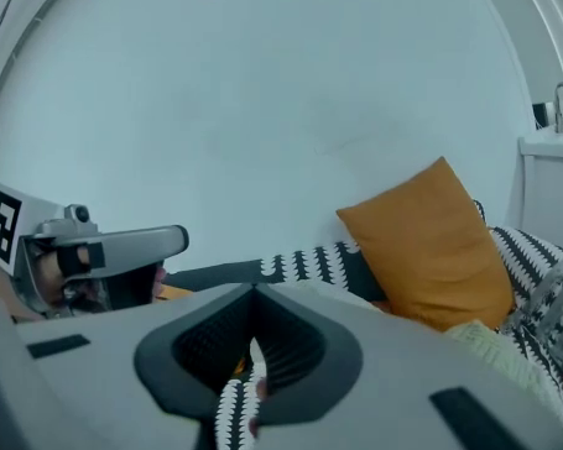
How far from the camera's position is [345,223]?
51.2cm

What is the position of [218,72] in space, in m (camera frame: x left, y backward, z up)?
(0.188, -0.438, 0.471)

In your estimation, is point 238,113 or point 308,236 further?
point 308,236

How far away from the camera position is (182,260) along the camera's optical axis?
0.67 meters

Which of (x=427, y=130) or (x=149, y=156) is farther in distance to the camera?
(x=149, y=156)

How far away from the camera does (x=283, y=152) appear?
1.708ft

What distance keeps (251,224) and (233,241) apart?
3.67 inches

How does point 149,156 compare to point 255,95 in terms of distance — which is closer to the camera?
point 255,95

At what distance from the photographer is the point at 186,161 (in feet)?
1.77

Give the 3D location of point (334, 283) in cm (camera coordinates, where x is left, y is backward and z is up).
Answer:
(-15.5, -54.4, -17.3)

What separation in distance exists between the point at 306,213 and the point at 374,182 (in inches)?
9.03

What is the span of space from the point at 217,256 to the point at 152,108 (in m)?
0.59

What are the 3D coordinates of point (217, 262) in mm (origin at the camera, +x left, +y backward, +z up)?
(230, -657, -142)

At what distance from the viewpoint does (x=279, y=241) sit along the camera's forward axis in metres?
0.61

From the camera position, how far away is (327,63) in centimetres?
42.3

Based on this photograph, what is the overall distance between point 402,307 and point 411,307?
2.2cm

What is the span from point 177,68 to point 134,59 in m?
0.24

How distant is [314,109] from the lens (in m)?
0.47

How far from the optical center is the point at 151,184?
0.57 metres

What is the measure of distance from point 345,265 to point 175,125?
27.50 inches

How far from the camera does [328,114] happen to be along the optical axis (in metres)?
0.48
